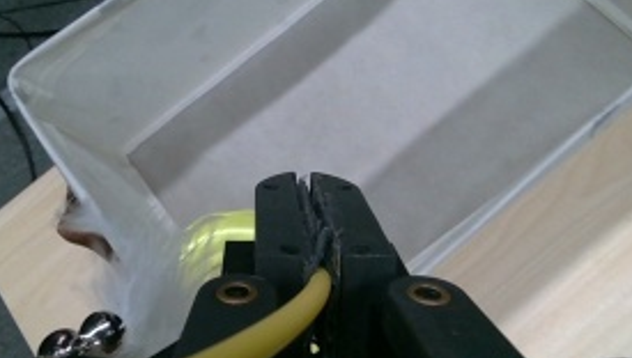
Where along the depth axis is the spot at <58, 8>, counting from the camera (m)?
1.292 m.
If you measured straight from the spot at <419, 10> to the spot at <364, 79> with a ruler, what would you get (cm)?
9.1 cm.
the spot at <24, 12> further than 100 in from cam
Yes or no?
No.
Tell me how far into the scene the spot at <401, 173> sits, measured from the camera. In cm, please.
47.9 cm.
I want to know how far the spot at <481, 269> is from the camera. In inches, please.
18.1 in.
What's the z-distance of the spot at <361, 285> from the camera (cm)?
8.4 cm.
